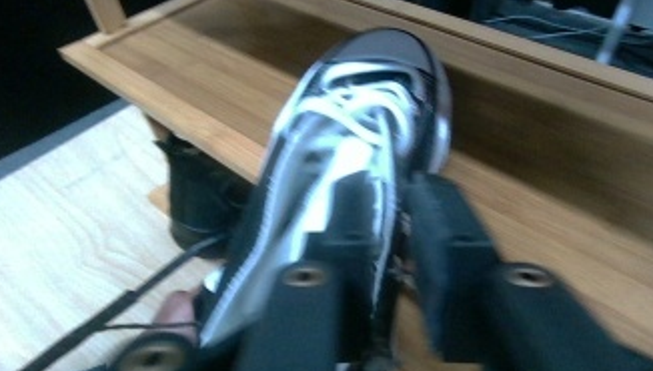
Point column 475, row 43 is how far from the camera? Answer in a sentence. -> The z-distance from the camera to point column 475, row 43 is 34 cm.
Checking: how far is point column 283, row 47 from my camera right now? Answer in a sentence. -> From the viewpoint of this photo, point column 283, row 47 is 35 cm away.
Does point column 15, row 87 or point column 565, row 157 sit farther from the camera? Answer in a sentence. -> Of point column 15, row 87 and point column 565, row 157, the more distant from the viewpoint is point column 15, row 87.
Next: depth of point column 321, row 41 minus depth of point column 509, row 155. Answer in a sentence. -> The additional distance from the camera to point column 321, row 41, beyond point column 509, row 155, is 10 cm.
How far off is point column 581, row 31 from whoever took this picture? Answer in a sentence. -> The distance between the lens and point column 581, row 31 is 176 cm.
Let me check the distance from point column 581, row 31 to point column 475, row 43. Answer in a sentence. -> The actual distance between point column 581, row 31 and point column 475, row 43 is close to 179 cm.
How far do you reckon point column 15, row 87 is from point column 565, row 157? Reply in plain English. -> Straight-line distance, point column 15, row 87 to point column 565, row 157: 88 cm.
